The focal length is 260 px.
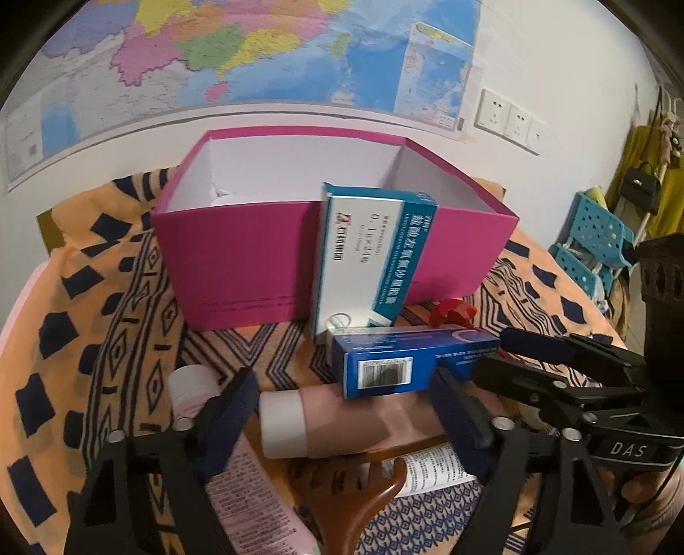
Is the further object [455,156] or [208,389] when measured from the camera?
[455,156]

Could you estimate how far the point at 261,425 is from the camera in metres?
0.122

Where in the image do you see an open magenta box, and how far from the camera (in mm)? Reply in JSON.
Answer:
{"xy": [257, 256], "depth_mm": 152}

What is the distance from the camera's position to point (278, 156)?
31.5 centimetres

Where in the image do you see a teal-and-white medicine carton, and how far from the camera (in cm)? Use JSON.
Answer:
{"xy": [368, 256], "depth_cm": 15.0}

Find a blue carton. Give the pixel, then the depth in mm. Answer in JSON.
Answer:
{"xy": [406, 363], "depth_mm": 138}

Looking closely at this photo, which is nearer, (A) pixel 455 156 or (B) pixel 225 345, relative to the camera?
(B) pixel 225 345

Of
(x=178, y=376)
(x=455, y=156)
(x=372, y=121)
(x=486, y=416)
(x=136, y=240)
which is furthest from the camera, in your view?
(x=455, y=156)

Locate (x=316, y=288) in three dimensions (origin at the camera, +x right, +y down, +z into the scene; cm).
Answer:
(-1.6, -0.7, 16.2)

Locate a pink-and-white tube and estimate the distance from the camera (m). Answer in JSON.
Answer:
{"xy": [188, 384], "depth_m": 0.126}

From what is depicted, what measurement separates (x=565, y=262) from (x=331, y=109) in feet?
2.929

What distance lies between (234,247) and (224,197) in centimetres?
24.2

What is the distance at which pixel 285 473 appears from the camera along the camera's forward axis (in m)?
0.126

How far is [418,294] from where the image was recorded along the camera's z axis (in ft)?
0.773

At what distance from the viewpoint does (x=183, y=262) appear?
138mm

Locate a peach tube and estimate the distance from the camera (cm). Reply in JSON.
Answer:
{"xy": [342, 419], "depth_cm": 13.1}

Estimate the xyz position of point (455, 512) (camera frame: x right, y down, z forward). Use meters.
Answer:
(0.071, 0.134, 0.114)

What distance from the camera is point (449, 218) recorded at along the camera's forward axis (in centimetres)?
17.4

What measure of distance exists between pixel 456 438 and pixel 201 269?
15.9 cm

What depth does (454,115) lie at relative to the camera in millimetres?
360

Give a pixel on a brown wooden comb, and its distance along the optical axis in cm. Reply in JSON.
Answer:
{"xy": [355, 491], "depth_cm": 10.3}

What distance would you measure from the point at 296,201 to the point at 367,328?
0.101m

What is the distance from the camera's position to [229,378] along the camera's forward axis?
0.166 meters
